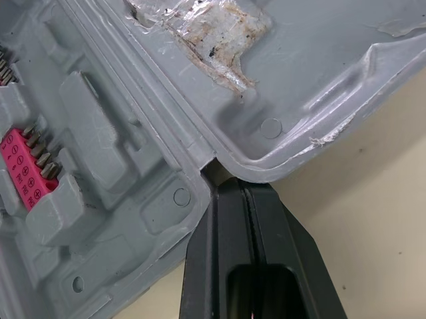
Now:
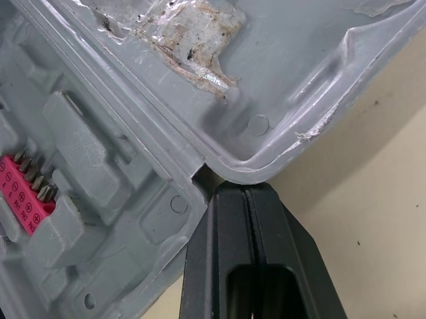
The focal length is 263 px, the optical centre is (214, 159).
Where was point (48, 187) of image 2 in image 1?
[53, 164]
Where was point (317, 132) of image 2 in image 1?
[331, 139]
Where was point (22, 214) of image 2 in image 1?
[23, 189]
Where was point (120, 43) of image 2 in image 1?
[145, 32]
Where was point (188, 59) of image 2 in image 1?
[210, 56]
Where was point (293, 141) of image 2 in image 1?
[306, 146]
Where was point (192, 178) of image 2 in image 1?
[201, 170]
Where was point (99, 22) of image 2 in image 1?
[127, 10]
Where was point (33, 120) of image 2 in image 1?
[47, 98]
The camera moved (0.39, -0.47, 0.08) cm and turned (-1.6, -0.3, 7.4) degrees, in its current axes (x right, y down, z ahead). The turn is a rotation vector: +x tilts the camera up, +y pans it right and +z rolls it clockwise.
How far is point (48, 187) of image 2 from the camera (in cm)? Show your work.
Same point in image 1: (53, 164)
Lens distortion: small
Corrected for the turn = (53, 164) rotated by (1.6, 0.3, -7.4) degrees = (57, 177)
Disparity in y = 177 - 187 = -10 px
Pixels from centre = 177 - 159 = 18 px
Depth = (focal length * move down - pixels from centre * move ahead) / disparity = (263 * (-0.47) - 18 * 0.08) / (-10) = (-123.61 - 1.44) / (-10) = -125.05 / (-10) = 12.5 cm
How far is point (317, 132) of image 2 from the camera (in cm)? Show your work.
Same point in image 1: (331, 139)
Lens distortion: small
Corrected for the turn = (331, 139) rotated by (1.6, 0.3, -7.4) degrees = (329, 116)
Disparity in y = 116 - 132 = -16 px
Pixels from centre = 116 - 159 = -43 px
Depth = (focal length * move down - pixels from centre * move ahead) / disparity = (263 * (-0.47) - (-43) * 0.08) / (-16) = (-123.61 - (-3.44)) / (-16) = -120.17 / (-16) = 7.5 cm
